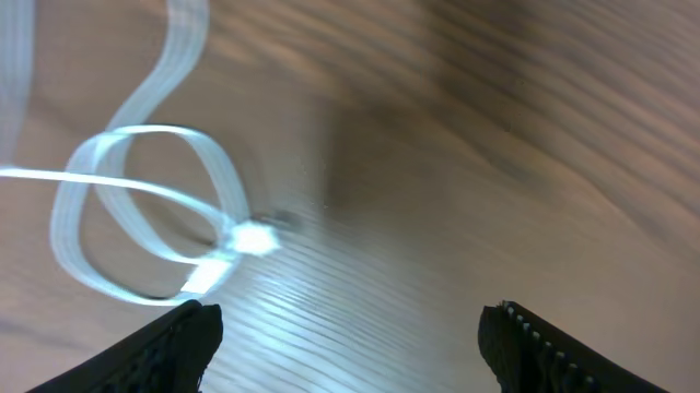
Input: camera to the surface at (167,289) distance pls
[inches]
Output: Depth: 7.8 inches.
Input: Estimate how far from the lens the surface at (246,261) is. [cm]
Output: About 19.6 centimeters.
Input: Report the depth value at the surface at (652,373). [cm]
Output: Depth: 19.5 centimeters.
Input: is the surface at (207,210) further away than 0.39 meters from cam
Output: No
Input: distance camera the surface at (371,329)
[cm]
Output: The surface at (371,329) sits about 19.6 centimeters away.
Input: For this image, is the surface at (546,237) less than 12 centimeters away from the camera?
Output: No
